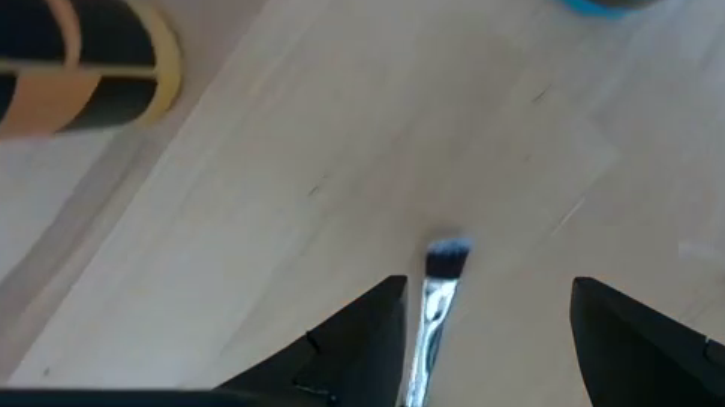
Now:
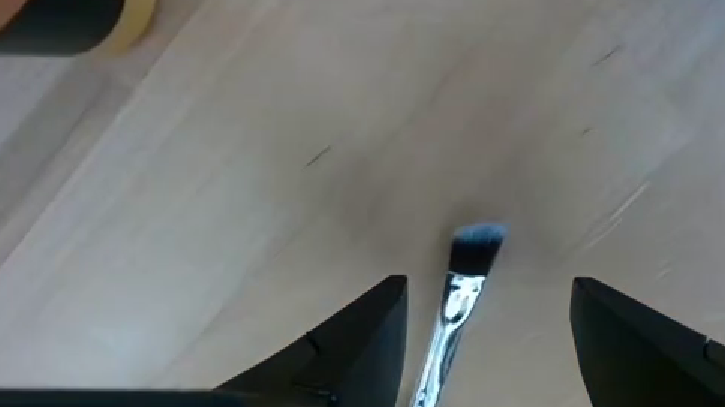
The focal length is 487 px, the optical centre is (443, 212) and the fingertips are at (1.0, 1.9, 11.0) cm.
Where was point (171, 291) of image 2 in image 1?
[207, 300]
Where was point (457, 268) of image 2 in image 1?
[434, 274]
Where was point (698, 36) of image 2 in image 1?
[610, 77]
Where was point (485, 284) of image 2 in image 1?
[458, 286]
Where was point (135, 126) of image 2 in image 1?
[170, 174]
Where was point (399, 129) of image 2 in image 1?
[380, 162]
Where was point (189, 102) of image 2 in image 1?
[211, 152]
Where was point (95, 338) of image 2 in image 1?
[145, 345]
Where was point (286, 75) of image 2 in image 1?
[289, 124]
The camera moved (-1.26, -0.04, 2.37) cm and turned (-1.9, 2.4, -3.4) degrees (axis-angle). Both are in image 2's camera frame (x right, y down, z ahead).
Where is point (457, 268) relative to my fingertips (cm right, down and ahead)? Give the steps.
Same point in image 1: (434, 274)
Lens distortion: small
Without the rotation = (434, 274) rotated by (1.9, -2.4, 3.4) degrees = (410, 257)
Parallax in x = 410 - 457 = -47 px
Pixels from centre = 410 - 443 = -33 px
Depth = (focal length * move right - pixels from centre * move ahead) / parallax = (487 * (-1.26) - (-33) * 2.37) / (-47) = (-613.62 - (-78.21)) / (-47) = -535.41 / (-47) = 11.4 cm
Right of the camera = (x - centre x) * depth / focal length = (457 - 443) * 11.4 / 487 = 0.3 cm
Down from the camera = (y - centre y) * depth / focal length = (268 - 212) * 11.4 / 487 = 1.3 cm
From the fingertips = (right, down, depth) - fingertips = (0.3, 1.3, 11.4) - (1.0, 1.9, 11.0) = (-0.7, -0.6, 0.4) cm
Between the fingers? maybe
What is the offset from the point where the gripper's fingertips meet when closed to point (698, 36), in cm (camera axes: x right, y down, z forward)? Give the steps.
Same point in image 1: (610, 77)
Lens distortion: small
Without the rotation = (610, 77) rotated by (1.9, -2.4, 3.4) degrees = (597, 71)
Parallax in x = 597 - 698 = -101 px
Pixels from centre = 597 - 443 = 154 px
Depth = (focal length * move right - pixels from centre * move ahead) / parallax = (487 * (-1.26) - 154 * 2.37) / (-101) = (-613.62 - 364.98) / (-101) = -978.6 / (-101) = 9.7 cm
Right of the camera = (x - centre x) * depth / focal length = (698 - 443) * 9.7 / 487 = 5.1 cm
Down from the camera = (y - centre y) * depth / focal length = (36 - 212) * 9.7 / 487 = -3.5 cm
From the fingertips = (right, down, depth) - fingertips = (5.1, -3.5, 9.7) - (1.0, 1.9, 11.0) = (4.1, -5.4, -1.3) cm
Between the fingers? no
